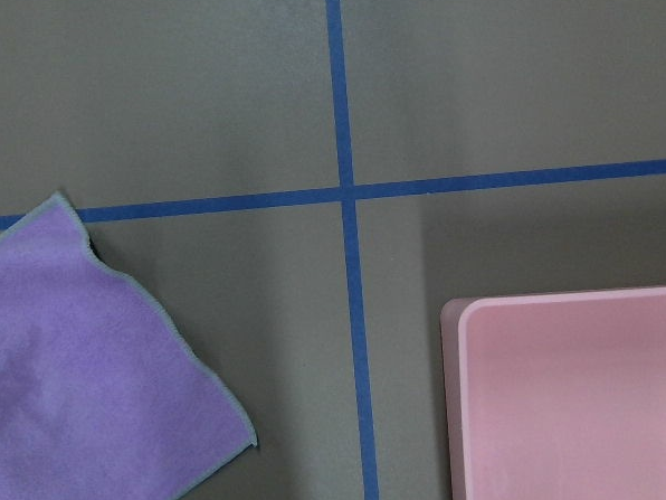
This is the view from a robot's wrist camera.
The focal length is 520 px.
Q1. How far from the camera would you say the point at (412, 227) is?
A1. 0.366 m

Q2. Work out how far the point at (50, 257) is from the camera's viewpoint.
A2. 0.352 m

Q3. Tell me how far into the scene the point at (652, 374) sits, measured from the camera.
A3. 0.355 m

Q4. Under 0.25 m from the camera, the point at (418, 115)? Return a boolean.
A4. False

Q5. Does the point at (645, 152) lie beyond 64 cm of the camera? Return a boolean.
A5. False

